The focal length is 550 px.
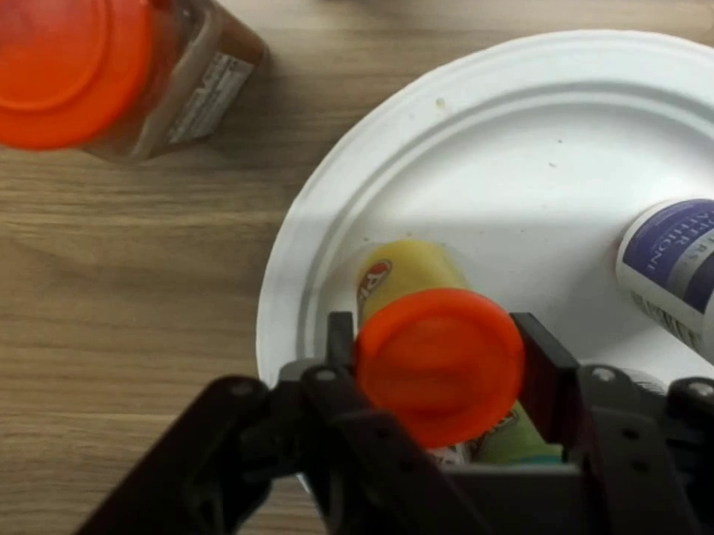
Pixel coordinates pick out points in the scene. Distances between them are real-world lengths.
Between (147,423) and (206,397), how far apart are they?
0.455 ft

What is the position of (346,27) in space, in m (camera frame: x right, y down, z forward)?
(-0.004, -0.082, 0.188)

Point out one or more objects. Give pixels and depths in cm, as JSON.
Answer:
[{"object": "lid", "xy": [438, 364], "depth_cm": 14.9}]

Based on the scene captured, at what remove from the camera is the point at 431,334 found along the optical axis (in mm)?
147

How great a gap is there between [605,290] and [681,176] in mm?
48

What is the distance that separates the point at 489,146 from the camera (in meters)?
0.20

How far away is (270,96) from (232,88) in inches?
1.09

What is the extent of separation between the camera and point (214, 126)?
18.1 cm

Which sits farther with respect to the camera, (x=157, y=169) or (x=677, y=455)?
(x=157, y=169)

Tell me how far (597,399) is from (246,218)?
137 mm

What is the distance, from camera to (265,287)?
19.7cm

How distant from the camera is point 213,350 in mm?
222

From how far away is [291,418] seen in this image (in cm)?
11.6

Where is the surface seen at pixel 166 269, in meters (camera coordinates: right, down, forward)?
(-0.075, 0.001, 0.211)

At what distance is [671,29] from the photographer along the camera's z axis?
0.19 meters

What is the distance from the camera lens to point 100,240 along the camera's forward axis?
20.7 cm

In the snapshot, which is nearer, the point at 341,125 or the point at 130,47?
the point at 130,47

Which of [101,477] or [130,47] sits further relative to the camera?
[101,477]
